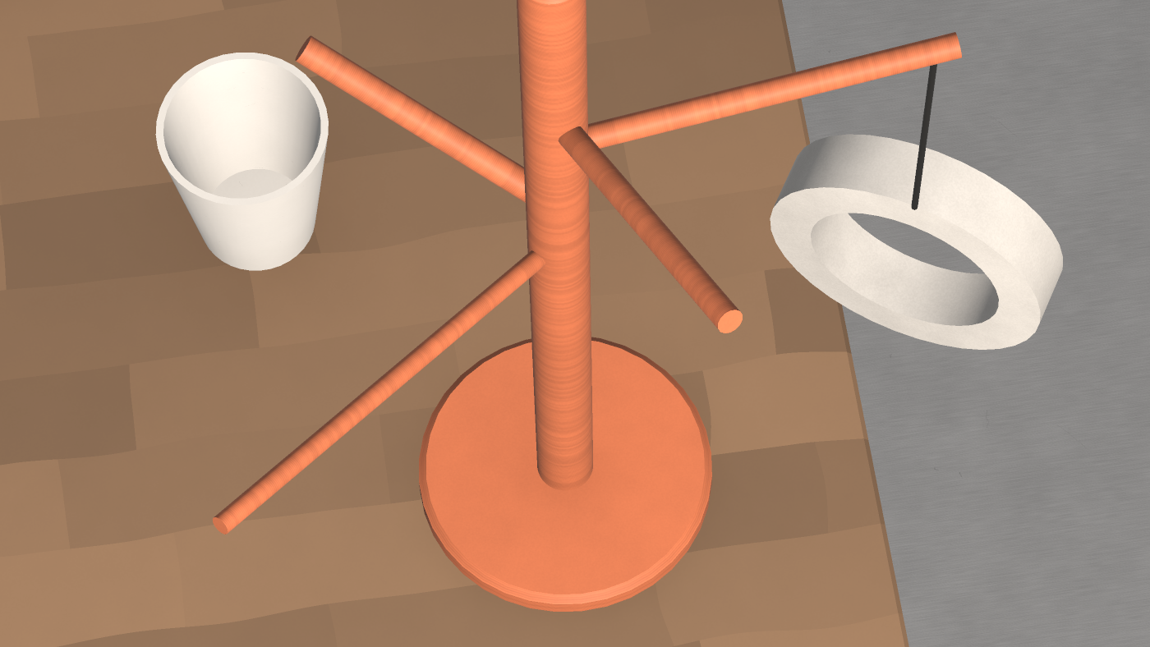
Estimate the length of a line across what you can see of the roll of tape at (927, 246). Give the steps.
True span ≈ 10.7 cm
Edge pixels: (785, 185), (1049, 298)
Span in the image = √((1049 - 785)² + (298 - 185)²) = 287 px
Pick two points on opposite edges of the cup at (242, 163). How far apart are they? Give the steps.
True span ≈ 6.5 cm
Edge pixels: (181, 195), (327, 119)
Span in the image = √((327 - 181)² + (195 - 119)²) = 165 px
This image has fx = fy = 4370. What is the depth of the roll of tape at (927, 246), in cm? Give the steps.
Distance from the camera = focal length × true span / span in the image = 4370 × 10.7 / 287 = 162.9 cm
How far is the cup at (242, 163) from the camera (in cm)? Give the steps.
Distance from the camera = focal length × true span / span in the image = 4370 × 6.5 / 165 = 172.2 cm
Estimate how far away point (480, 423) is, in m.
1.749
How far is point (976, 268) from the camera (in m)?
2.685
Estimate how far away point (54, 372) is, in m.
1.776
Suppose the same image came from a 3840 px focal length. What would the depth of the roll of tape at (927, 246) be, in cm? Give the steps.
Distance from the camera = focal length × true span / span in the image = 3840 × 10.7 / 287 = 143.2 cm
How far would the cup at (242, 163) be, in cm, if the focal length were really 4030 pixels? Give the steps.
Distance from the camera = focal length × true span / span in the image = 4030 × 6.5 / 165 = 158.8 cm
